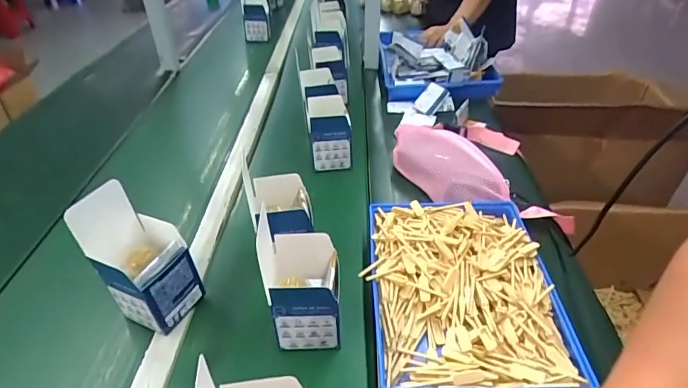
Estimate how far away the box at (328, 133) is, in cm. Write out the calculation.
Edges: (326, 95), (333, 170)
Actual span ≈ 15.0 cm
Span in pixels = √((333 − 326)² + (170 − 95)²) = 75 px
Focal length ≈ 440 px
Distance = focal length × actual span ÷ span in pixels = 440 × 15.0 ÷ 75 = 88.0 cm
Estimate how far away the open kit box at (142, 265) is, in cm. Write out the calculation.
Edges: (96, 188), (181, 320)
Actual span ≈ 20.0 cm
Span in pixels = √((181 − 96)² + (320 − 188)²) = 157 px
Distance = focal length × actual span ÷ span in pixels = 440 × 20.0 ÷ 157 = 56.1 cm
